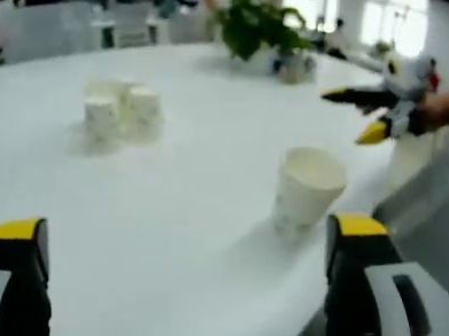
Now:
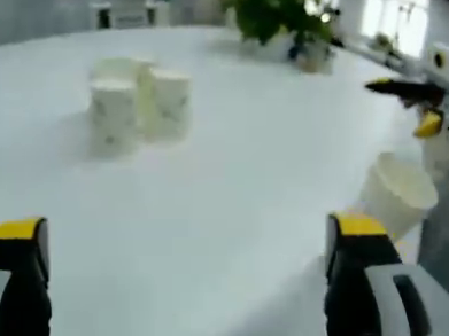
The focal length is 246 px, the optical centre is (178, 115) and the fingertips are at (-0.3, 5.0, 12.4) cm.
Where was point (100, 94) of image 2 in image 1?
[90, 108]
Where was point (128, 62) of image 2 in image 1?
[114, 83]
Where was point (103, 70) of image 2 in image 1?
[95, 89]
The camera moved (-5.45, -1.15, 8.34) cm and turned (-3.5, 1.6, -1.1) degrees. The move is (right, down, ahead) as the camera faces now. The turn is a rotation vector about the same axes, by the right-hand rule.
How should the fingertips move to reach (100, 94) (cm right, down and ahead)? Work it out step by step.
Same point in image 1: (90, 108)
Lens distortion: too large to triangulate
Depth by eye ≈ 24.8 cm
Right of the camera ≈ -8.2 cm
Down from the camera ≈ -2.2 cm
From the fingertips = (right, down, depth) − fingertips = (-8.2, -2.2, 24.8) − (-0.3, 5.0, 12.4) = (-7.9, -7.2, 12.4) cm
Would the fingertips close on that exact spot? no
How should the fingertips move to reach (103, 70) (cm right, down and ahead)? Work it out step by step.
Same point in image 1: (95, 89)
Lens distortion: too large to triangulate
Depth by eye ≈ 31.9 cm
Right of the camera ≈ -10.1 cm
Down from the camera ≈ -6.1 cm
From the fingertips = (right, down, depth) − fingertips = (-10.1, -6.1, 31.9) − (-0.3, 5.0, 12.4) = (-9.8, -11.1, 19.5) cm
Would the fingertips close on that exact spot? no
